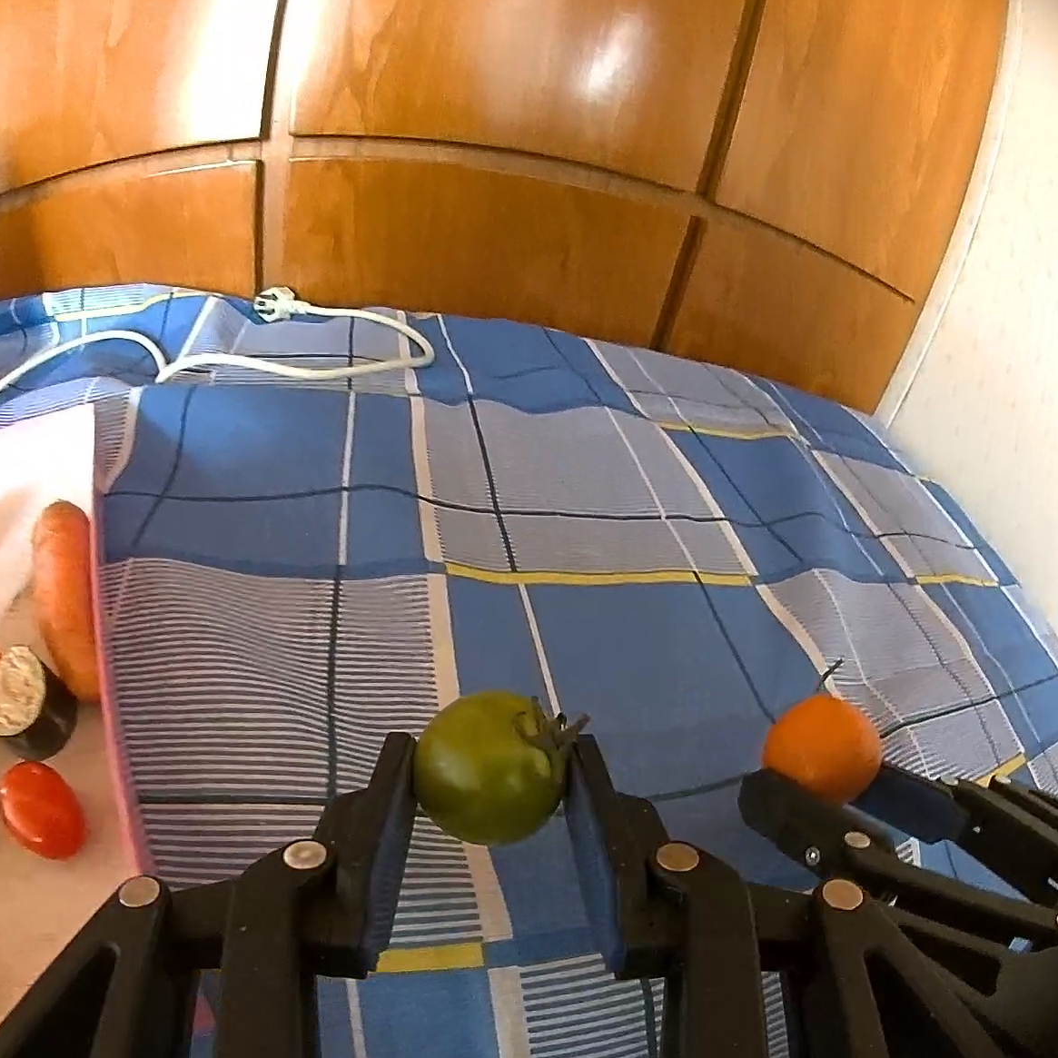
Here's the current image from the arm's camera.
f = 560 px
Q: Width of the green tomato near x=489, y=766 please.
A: 3.0 centimetres
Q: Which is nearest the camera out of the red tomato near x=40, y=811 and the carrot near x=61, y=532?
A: the red tomato
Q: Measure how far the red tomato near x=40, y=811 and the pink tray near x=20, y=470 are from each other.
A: 21.7 centimetres
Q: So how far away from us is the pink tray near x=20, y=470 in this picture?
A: 22.1 centimetres
